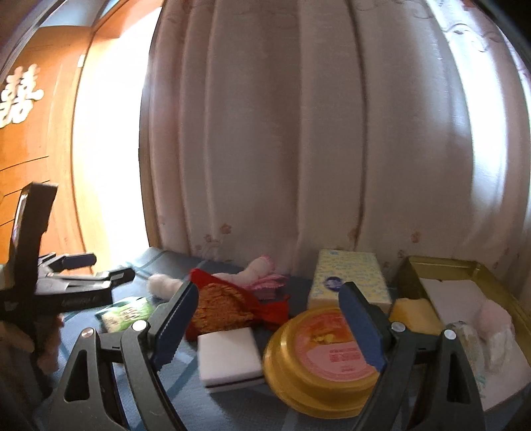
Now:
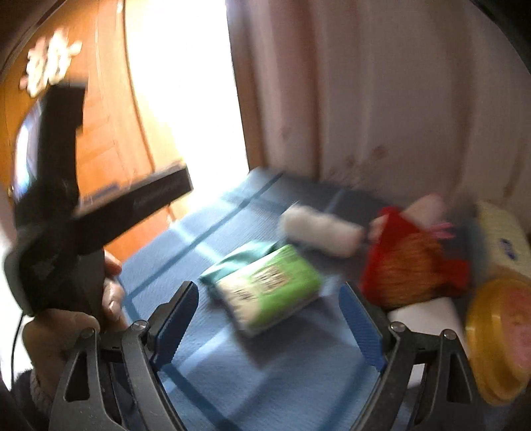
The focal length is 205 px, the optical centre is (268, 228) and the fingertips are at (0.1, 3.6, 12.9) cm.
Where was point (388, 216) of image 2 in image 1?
[191, 273]
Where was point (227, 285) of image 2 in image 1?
[106, 316]
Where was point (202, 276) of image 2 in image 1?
[97, 313]
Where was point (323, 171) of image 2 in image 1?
[192, 248]
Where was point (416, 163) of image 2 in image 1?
[256, 233]
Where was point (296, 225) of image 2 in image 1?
[155, 286]
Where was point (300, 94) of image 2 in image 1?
[171, 192]
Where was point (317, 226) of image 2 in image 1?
[167, 286]
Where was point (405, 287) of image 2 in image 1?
[207, 320]
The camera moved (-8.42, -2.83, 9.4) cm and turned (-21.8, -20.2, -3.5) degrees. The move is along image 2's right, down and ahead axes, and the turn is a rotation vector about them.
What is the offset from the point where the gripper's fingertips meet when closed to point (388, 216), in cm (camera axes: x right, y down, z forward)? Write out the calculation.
In image 1: (191, 273)
Lens distortion: too large to triangulate
Depth by eye ≈ 11.8 cm
Right of the camera ≈ 7.9 cm
Down from the camera ≈ -0.8 cm
From the fingertips = (right, down, depth) − fingertips = (7.9, -0.8, 11.8) − (0.1, 3.6, 12.9) = (7.8, -4.4, -1.1) cm
Between the fingers? no
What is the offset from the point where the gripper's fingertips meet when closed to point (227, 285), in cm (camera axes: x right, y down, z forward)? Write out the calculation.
In image 1: (106, 316)
Lens distortion: too large to triangulate
Depth by eye ≈ 14.1 cm
Right of the camera ≈ -3.0 cm
Down from the camera ≈ 4.0 cm
From the fingertips = (right, down, depth) − fingertips = (-3.0, 4.0, 14.1) − (0.1, 3.6, 12.9) = (-3.1, 0.4, 1.2) cm
Between the fingers? maybe
